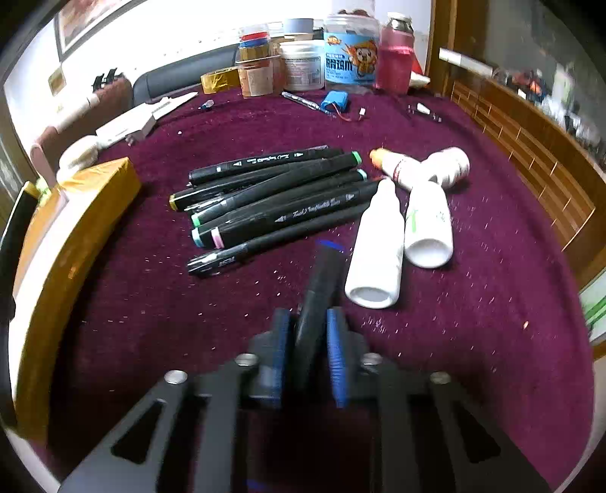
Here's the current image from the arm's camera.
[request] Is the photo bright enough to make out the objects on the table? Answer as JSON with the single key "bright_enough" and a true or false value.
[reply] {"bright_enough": true}
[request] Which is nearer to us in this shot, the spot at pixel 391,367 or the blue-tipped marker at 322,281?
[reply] The spot at pixel 391,367 is the nearer one.
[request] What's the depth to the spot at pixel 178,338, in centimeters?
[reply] Looks like 12.5cm.
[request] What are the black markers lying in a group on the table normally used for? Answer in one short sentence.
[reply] They are normally used for writing or drawing.
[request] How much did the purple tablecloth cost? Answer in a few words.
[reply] Can't tell from the photo.
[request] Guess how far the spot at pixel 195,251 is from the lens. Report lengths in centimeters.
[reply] Close to 16.4cm.
